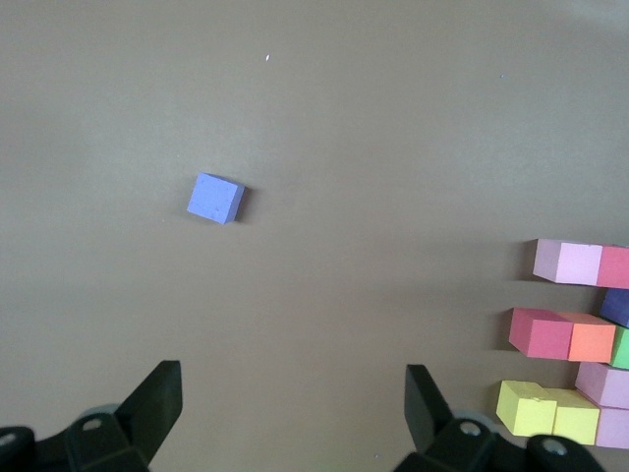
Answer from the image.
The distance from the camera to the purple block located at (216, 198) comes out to 554 millimetres.
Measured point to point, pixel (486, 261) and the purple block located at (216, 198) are 437 millimetres apart.
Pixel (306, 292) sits 630 millimetres from the camera.
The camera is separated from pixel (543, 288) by 619 millimetres.
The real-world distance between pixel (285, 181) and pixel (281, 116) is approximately 101 millimetres.
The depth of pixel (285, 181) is 609 millimetres.
